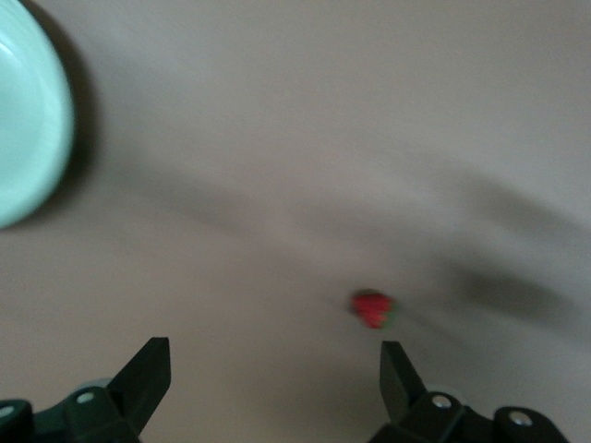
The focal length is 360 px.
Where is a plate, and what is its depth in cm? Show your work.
Location: (35, 99)
Endpoints: (36, 21), (36, 208)
Size in pixels = 208 - 21 = 187 px
True size: about 13.4 cm
Depth = focal length * true size / size in pixels = 360 * 13.4 / 187 = 25.8 cm
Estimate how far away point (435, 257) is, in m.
0.318
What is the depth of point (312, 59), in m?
0.281
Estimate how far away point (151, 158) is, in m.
0.294
